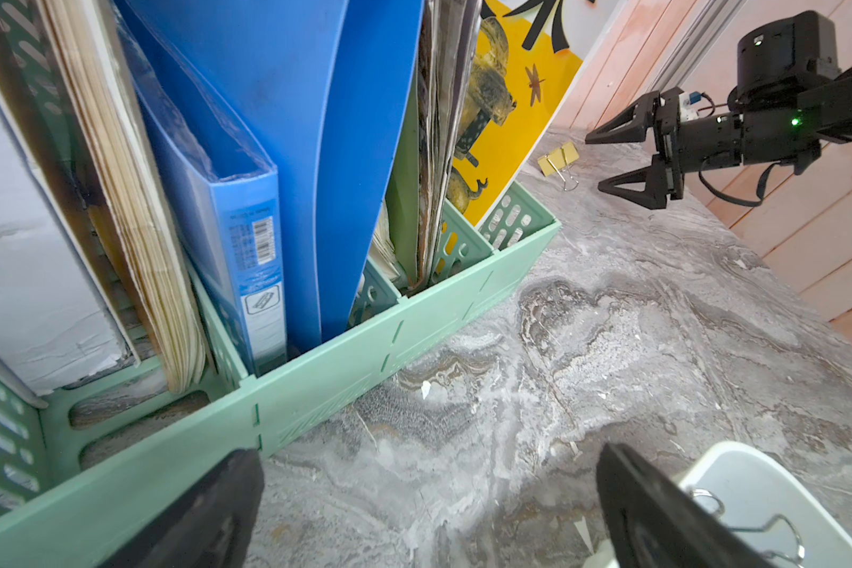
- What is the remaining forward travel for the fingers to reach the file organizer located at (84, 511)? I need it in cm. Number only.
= 0.7
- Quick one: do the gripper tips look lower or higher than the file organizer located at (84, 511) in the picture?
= Higher.
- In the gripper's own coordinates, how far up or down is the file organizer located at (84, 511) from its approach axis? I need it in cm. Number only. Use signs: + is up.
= -3.5
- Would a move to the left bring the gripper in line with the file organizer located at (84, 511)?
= Yep.
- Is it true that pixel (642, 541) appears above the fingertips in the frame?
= Nope.
